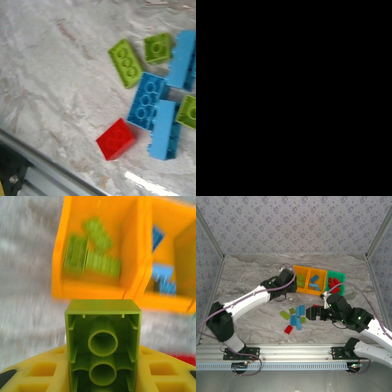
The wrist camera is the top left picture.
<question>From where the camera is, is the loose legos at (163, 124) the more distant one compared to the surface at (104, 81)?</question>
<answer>no</answer>
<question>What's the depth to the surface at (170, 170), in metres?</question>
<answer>roughly 0.291 m</answer>
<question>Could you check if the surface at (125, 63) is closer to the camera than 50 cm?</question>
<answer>yes</answer>
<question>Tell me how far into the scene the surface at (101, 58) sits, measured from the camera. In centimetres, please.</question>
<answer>roughly 37.7 cm</answer>
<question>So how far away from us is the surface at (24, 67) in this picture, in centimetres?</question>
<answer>roughly 48.9 cm</answer>
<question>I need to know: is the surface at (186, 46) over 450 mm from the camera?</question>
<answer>no</answer>
